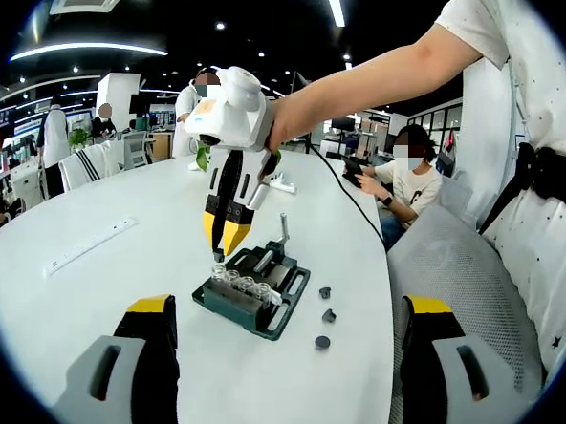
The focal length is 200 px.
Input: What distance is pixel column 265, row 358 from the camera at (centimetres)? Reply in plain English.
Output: 18.9 centimetres.
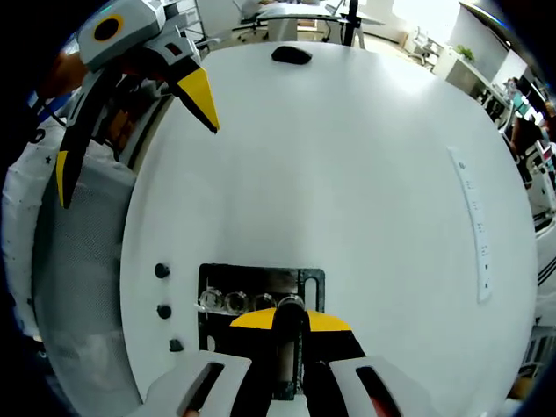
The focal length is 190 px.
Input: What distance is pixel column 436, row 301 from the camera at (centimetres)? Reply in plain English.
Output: 15.7 centimetres.
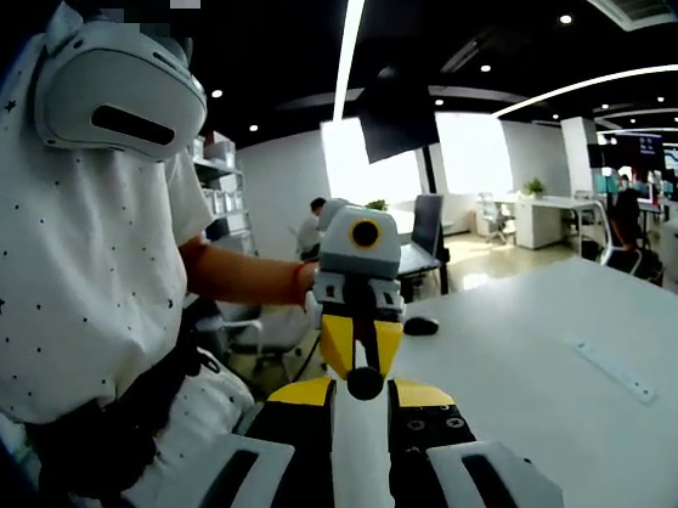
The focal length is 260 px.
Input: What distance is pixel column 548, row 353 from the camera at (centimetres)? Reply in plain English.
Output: 41.3 centimetres.
